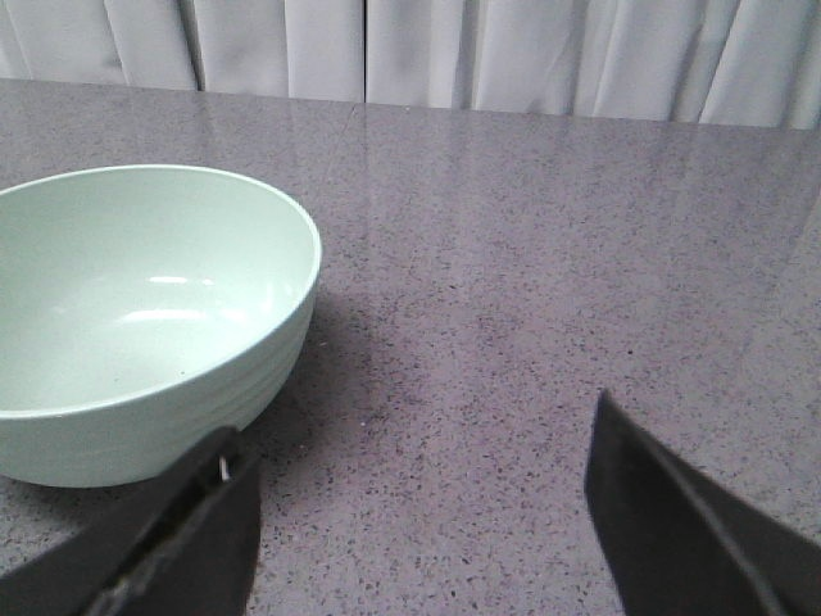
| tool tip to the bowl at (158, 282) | 32.3 cm |
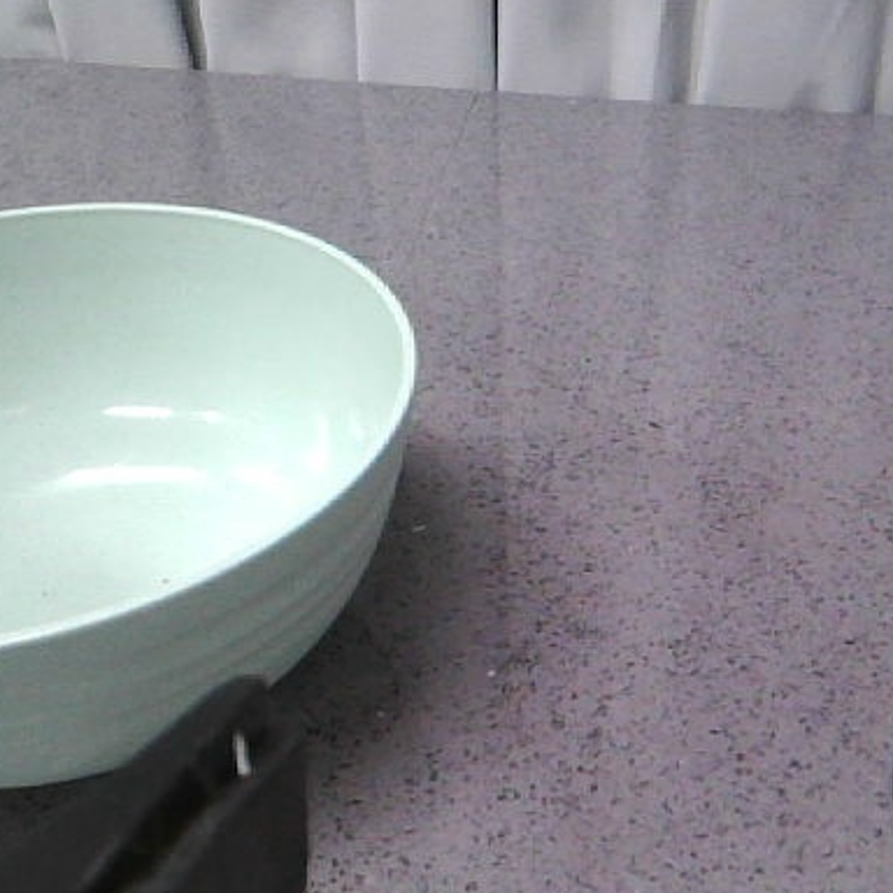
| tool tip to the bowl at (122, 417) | 32.3 cm |
